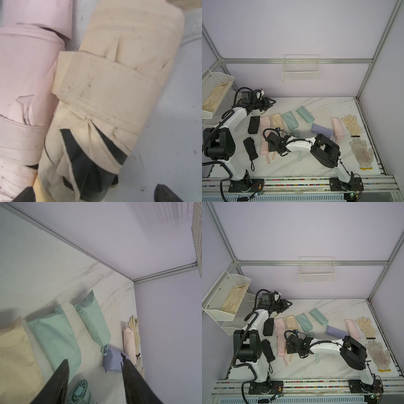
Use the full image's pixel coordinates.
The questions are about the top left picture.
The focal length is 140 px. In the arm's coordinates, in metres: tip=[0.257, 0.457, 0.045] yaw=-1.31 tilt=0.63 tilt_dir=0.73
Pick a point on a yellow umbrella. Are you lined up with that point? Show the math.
Yellow umbrella: at (113, 88)
Going straight down, the gripper lands at: (95, 195)
Gap right in the picture ≈ 0.017 m
Gap up in the picture ≈ 0.062 m
Picture right, in the arm's axes = (cos(yaw), sin(yaw)) = (cos(-1.31), sin(-1.31)) = (0.258, -0.966)
Picture up, in the arm's axes = (-sin(yaw), cos(yaw)) = (0.966, 0.258)
Move = gap right × picture right + gap up × picture up = 0.017 × (0.258, -0.966) + 0.062 × (0.966, 0.258) = (0.064, 0.000) m
Target = tip + move = (0.257, 0.457) + (0.064, 0.000) = (0.321, 0.457) m
Distance to move = √(0.064² + 0.000²) = 0.064 m
Lined up (within 0.02 m)? 0.064 ≥ 0.02, so no
